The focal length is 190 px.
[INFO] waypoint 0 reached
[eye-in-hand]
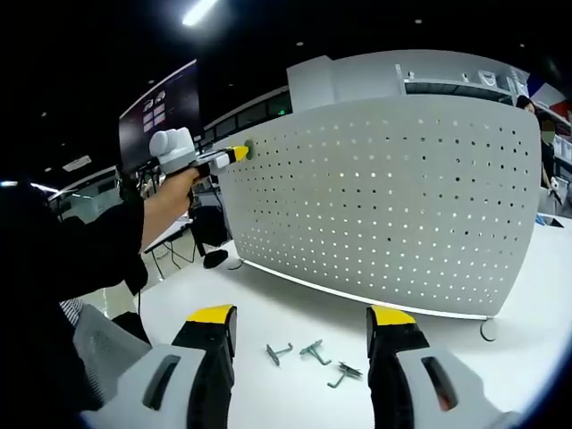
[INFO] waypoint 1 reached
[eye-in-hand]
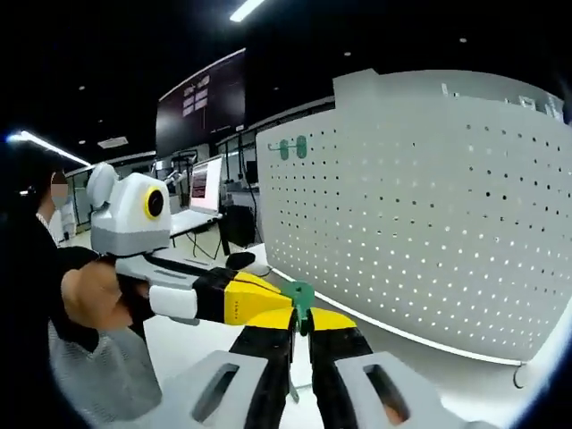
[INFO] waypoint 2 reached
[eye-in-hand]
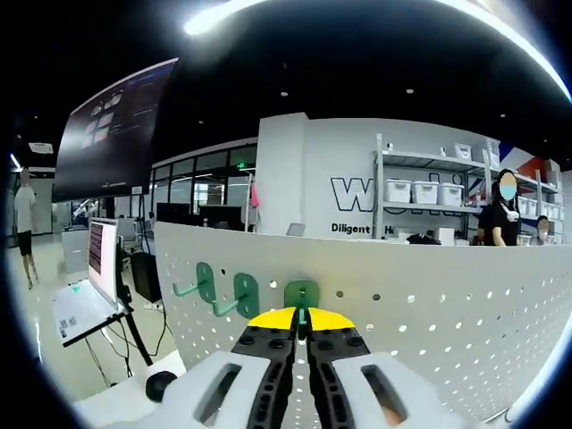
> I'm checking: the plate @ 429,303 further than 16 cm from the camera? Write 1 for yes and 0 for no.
0
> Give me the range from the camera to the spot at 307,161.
271.6 cm.
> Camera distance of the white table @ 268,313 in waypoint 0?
36.3 cm.
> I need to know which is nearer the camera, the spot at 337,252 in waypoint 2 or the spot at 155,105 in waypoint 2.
The spot at 337,252 in waypoint 2.
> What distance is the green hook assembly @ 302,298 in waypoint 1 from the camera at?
12.3 cm.
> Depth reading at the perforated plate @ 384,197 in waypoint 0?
26.1 cm.
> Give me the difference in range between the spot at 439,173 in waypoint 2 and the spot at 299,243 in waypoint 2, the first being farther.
199.3 cm.
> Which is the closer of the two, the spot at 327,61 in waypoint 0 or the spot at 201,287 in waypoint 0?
The spot at 201,287 in waypoint 0.
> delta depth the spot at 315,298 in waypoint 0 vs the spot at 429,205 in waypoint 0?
16.9 cm.
